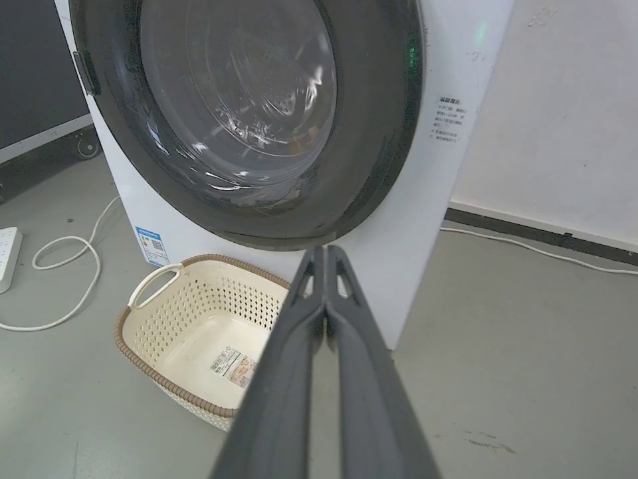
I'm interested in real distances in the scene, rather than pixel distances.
Tell me how far it is between point (442, 177) and point (264, 68).
Answer: 28 centimetres
Give a pixel on a door, and its distance along the optical axis in cm.
Answer: (246, 113), 49 centimetres
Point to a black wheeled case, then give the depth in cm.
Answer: I don't see any black wheeled case in this image.
How much distance lies between point (192, 445) and point (38, 420), point to point?
Answer: 28 centimetres
